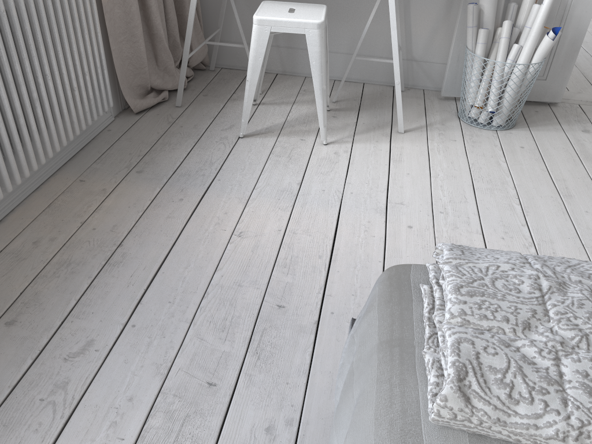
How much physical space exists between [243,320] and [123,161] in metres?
1.05

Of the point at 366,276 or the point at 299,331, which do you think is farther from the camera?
the point at 366,276

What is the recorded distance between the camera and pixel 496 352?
2.03ft

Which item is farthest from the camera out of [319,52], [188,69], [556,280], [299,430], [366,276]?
[188,69]

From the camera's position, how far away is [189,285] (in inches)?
61.2

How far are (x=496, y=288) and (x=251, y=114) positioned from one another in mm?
2042

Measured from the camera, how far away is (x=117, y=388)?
125 cm

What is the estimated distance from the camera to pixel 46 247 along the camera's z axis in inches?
65.7

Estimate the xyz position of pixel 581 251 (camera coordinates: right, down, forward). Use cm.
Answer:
(100, 11, 179)

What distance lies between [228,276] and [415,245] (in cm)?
65

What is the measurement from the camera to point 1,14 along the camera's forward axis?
152 cm

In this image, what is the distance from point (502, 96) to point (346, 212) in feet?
3.91

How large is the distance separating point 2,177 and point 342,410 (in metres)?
1.41

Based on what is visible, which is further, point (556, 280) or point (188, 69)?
point (188, 69)

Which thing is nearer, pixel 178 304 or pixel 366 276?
pixel 178 304

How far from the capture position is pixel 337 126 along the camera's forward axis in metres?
2.53

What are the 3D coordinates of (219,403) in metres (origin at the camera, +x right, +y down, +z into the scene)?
(-0.18, 0.44, 1.23)

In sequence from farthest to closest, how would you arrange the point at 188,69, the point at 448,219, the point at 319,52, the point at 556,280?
the point at 188,69, the point at 319,52, the point at 448,219, the point at 556,280

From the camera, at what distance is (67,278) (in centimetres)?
155

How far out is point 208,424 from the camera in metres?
1.18

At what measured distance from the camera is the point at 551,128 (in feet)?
8.62

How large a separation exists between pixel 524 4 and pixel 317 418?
2235 mm

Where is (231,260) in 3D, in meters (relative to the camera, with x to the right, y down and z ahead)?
(-0.21, 0.13, 1.66)
